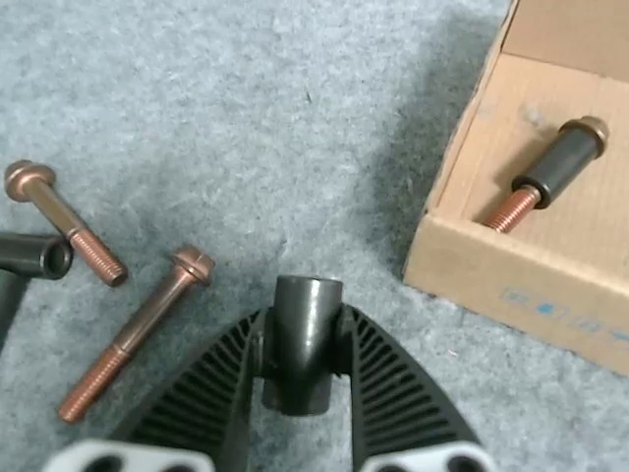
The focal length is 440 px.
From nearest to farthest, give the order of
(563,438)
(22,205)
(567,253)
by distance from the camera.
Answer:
(563,438), (567,253), (22,205)

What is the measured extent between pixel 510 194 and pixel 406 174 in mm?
45

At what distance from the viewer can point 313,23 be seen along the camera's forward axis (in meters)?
0.25

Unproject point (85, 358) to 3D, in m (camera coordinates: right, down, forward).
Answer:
(-0.090, 0.046, 0.166)

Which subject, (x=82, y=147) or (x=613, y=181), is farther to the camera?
(x=82, y=147)

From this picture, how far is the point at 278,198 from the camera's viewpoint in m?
0.20

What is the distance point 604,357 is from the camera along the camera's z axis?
0.494 feet

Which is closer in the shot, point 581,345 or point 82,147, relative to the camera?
point 581,345

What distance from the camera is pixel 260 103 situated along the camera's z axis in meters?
0.22

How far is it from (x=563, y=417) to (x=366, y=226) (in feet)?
0.32

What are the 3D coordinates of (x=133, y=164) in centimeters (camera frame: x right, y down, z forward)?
(-9.0, -3.4, 20.8)

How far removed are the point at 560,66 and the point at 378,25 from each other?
0.321 feet

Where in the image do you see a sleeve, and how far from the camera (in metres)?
[307, 339], 0.121 metres

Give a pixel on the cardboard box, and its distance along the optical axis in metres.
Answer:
(491,280), 0.142 metres

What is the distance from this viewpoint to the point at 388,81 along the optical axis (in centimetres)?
22.8

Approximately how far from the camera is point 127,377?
0.16 meters

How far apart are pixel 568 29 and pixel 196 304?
20.9cm

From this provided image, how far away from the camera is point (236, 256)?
0.602ft

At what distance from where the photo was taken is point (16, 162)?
19.4 centimetres
